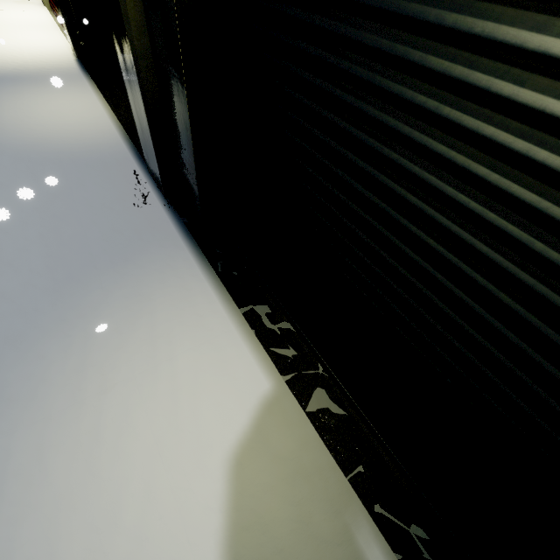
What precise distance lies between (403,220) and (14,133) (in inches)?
288

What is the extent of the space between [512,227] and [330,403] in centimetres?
233

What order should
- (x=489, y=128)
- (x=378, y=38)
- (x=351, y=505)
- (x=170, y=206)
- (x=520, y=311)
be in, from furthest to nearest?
(x=170, y=206) → (x=351, y=505) → (x=378, y=38) → (x=520, y=311) → (x=489, y=128)

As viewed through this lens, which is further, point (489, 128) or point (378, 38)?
point (378, 38)

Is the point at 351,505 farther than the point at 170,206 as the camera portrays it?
No

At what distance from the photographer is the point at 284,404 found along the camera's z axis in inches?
106

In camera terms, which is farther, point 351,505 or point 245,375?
point 245,375

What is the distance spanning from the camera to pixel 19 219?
3.91 metres

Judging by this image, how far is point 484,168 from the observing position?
1.18 metres

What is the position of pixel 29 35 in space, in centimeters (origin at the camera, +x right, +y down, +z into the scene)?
(-849, -828, 948)

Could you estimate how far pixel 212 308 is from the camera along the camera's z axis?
3316 millimetres

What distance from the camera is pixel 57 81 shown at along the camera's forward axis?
5176mm

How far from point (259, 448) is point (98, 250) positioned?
3139 millimetres

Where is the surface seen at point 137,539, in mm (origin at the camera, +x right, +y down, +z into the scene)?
(-1021, 1862, 2010)

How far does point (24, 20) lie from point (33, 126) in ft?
31.8

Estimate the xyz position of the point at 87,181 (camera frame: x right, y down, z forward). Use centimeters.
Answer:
(-319, -163, 462)

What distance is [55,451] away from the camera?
2.28m

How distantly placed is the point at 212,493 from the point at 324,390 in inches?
53.8

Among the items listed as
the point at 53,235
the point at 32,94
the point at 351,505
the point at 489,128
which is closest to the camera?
the point at 489,128

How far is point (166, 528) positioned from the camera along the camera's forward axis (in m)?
2.05

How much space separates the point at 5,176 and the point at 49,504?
4.91m

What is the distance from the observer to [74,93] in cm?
686

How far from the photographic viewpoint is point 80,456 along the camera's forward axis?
7.47 ft
